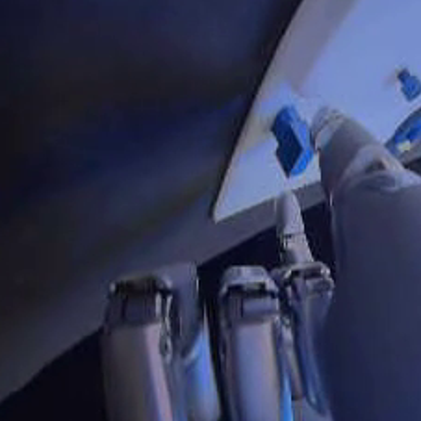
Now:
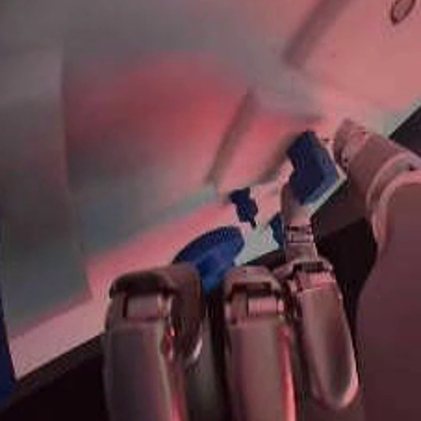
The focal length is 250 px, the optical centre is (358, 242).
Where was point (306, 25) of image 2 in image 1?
out of view
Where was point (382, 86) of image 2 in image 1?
out of view
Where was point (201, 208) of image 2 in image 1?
out of view
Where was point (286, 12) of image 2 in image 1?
out of view
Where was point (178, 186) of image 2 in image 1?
out of view
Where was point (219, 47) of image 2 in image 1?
out of view
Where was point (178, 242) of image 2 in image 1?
out of view
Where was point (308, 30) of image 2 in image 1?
out of view
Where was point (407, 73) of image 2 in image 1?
out of view
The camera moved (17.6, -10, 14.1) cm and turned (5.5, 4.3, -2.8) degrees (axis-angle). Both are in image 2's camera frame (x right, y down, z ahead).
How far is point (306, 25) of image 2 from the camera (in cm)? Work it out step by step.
Same point in image 1: out of view, so can't triangulate
Estimated depth ≈ 7.3 cm
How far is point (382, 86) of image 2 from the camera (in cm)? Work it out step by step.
Same point in image 1: out of view, so can't triangulate
Estimated depth ≈ 13.6 cm
